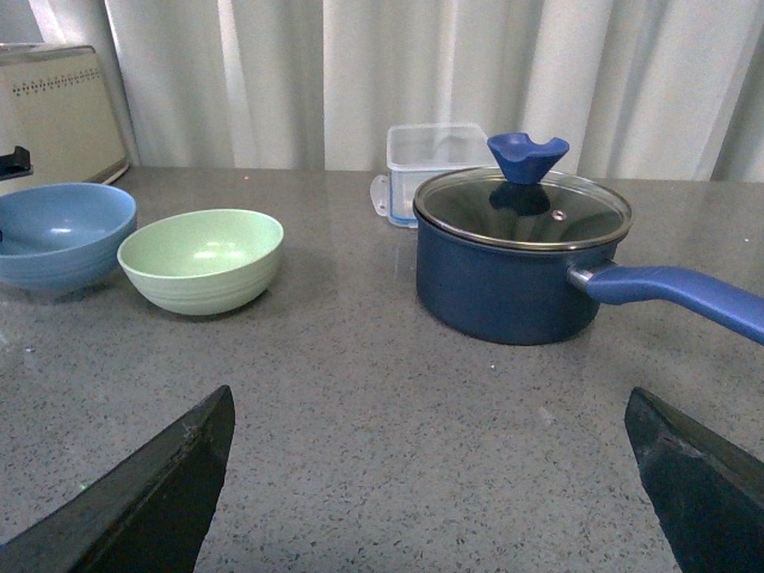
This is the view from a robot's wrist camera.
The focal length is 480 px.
Quick check: fingertips to the dark navy pot seen at 515,257, along the approach axis, how far, in m? No need to be exact.
0.22m
Which side would I find the dark navy pot seen at 515,257 on relative to my fingers, left or right?
Right
